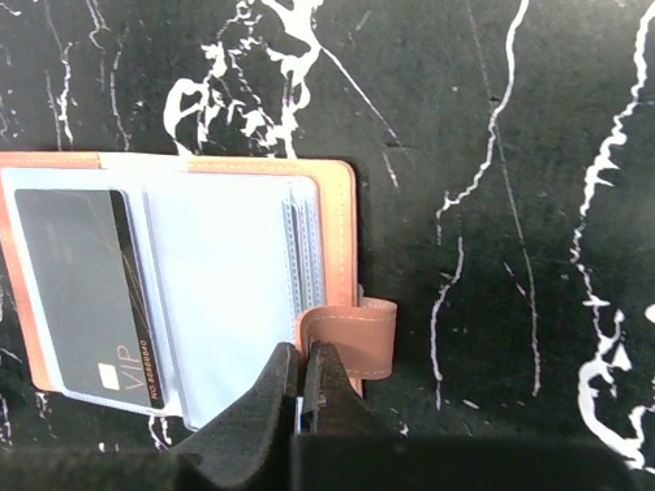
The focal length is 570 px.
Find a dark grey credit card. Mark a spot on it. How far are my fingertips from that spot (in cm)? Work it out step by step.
Where the fingertips would meet: pixel (305, 355), depth ~ 14.9 cm
Dark grey credit card: pixel (76, 220), depth ~ 20.6 cm
Forward = object depth - fingertip depth = 20.6 - 14.9 = 5.7 cm
Right of the fingertips ~ -8.7 cm
Down from the fingertips ~ -4.2 cm
Straight-line distance = sqrt(forward**2 + right**2 + down**2) = sqrt(5.7**2 + (-8.7)**2 + (-4.2)**2) = 11.2 cm
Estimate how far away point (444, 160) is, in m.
0.145
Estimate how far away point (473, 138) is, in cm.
13.9
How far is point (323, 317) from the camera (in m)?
0.153
